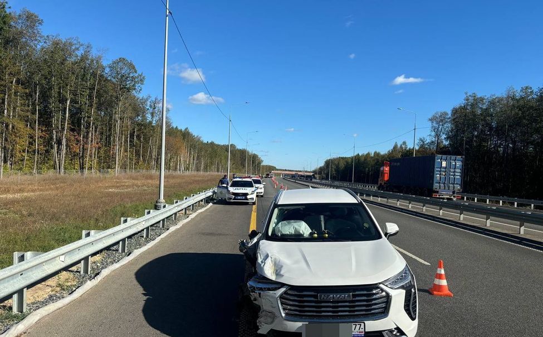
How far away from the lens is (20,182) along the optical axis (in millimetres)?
34125

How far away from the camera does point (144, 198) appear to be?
2280 cm

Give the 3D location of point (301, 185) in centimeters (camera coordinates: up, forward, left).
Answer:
(-269, 6019, -467)

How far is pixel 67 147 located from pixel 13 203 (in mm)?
47697

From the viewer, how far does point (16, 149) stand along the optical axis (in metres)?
46.1

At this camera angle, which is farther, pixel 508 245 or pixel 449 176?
pixel 449 176

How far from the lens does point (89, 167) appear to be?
229ft

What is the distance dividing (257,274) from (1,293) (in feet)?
8.93

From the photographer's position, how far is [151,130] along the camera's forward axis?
79.6 metres

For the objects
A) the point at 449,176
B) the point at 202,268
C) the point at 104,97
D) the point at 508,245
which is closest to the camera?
the point at 202,268

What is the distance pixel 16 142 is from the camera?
42281 millimetres

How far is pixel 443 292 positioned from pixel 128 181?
4796 centimetres

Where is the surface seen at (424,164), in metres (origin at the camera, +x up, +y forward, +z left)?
(0.33, 34.81, -13.97)

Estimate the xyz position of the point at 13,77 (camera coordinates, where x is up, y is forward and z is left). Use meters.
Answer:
(8.86, 37.00, 25.15)

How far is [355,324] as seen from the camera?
130 inches

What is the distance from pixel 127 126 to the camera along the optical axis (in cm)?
6919

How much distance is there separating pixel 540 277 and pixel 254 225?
8.54m

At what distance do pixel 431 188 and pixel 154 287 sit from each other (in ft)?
102

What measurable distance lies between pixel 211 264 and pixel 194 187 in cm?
3261

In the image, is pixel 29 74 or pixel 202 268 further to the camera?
pixel 29 74

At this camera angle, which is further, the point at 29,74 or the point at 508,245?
the point at 29,74

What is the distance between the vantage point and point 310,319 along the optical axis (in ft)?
11.0

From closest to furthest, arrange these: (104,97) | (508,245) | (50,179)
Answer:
(508,245), (50,179), (104,97)
